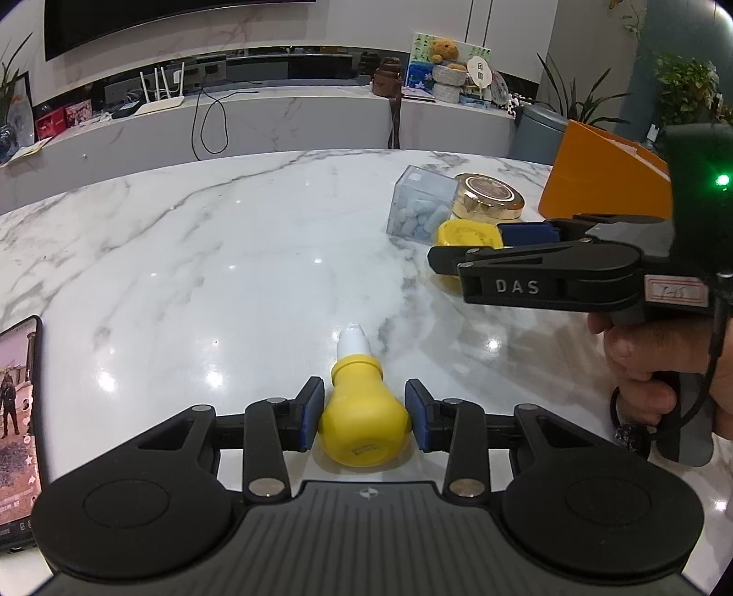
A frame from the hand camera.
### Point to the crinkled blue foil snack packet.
not found

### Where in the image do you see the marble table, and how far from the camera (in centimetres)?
(229,257), 23.6 cm

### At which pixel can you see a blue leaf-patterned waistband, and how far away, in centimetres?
blue leaf-patterned waistband not visible

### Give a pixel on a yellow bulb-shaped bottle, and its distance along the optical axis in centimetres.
(364,424), 11.6 cm

